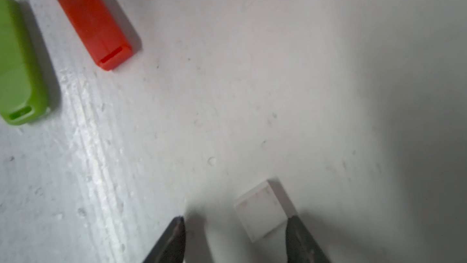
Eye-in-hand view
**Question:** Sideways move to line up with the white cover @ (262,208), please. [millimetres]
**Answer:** Right by 12 mm

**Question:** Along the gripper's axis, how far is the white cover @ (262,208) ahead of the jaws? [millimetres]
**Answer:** 5 mm

